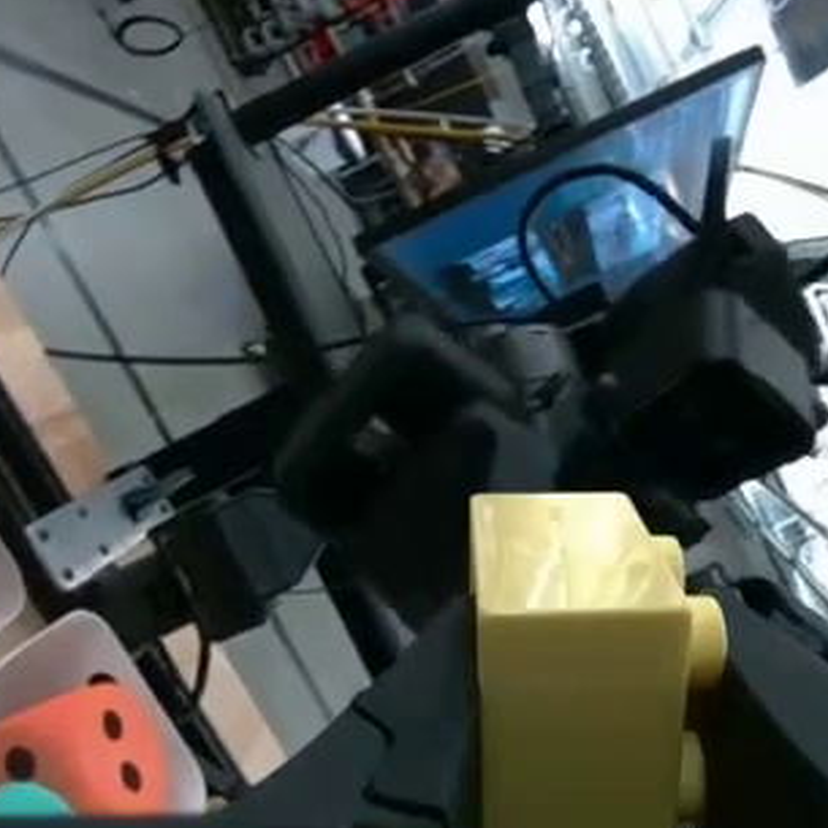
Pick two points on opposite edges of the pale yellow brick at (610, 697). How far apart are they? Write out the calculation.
True span ≈ 1.9 cm
Edge pixels: (479, 697), (688, 697)
Apparent span = 688 − 479 = 209 px
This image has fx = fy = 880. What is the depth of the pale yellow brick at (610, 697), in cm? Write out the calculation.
Depth = focal length × true span ÷ apparent span = 880 × 1.9 ÷ 209 = 8.0 cm
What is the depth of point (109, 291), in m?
2.803
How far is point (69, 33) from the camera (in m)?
3.596
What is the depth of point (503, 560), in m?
0.087
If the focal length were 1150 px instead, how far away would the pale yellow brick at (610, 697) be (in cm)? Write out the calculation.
Depth = focal length × true span ÷ apparent span = 1150 × 1.9 ÷ 209 = 10.5 cm
